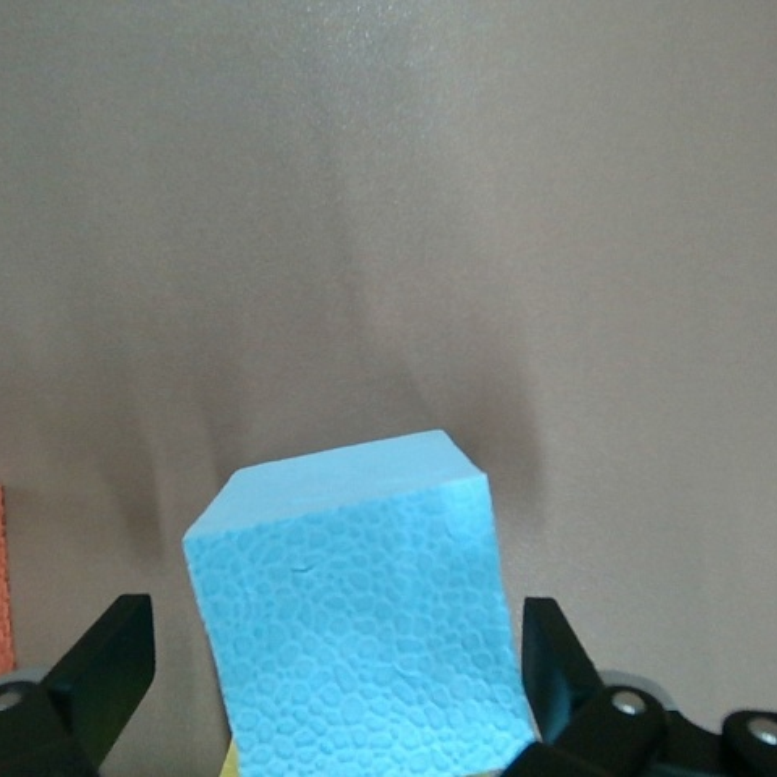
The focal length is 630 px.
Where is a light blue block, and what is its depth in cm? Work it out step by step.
Pixel: (345, 570)
Endpoints: (213, 648), (502, 592)
Size in the image = √((502 - 213)² + (648 - 592)²) = 294 px
Actual size ≈ 5.4 cm
Distance from the camera = focal length · actual size / size in the image = 630 · 5.4 / 294 = 11.6 cm
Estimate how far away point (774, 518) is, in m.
0.181
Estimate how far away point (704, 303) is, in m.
0.178
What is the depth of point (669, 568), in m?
0.183
